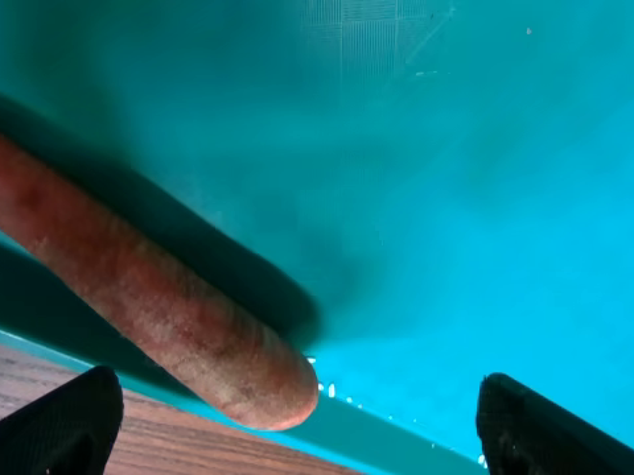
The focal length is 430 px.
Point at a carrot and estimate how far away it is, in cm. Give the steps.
Location: (189, 327)
Opposite edges: (69, 287), (121, 218)
Size in the image = sqrt((121 - 69)^2 + (287 - 218)^2) = 86 px
Physical size ≈ 1.9 cm
Depth = focal length * physical size / size in the image = 430 * 1.9 / 86 = 9.5 cm
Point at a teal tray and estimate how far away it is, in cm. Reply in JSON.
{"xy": [424, 166], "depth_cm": 11.8}
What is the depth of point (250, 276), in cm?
12.6
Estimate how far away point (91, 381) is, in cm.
8.4
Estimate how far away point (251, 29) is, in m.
0.092
